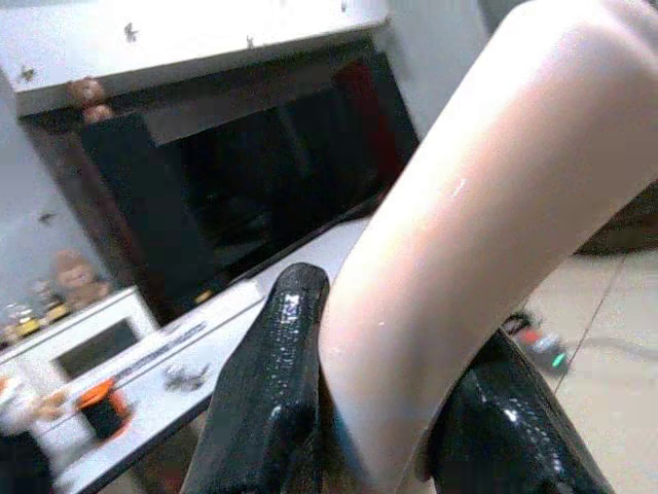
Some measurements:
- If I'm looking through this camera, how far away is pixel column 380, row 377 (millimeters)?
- 60 mm
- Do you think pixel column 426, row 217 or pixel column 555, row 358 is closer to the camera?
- Pixel column 426, row 217
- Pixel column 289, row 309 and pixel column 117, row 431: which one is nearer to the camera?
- Pixel column 289, row 309
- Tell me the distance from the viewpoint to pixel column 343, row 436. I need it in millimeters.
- 62 mm
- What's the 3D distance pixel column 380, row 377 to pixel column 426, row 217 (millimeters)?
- 24 mm
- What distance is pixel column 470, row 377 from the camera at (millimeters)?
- 61 mm
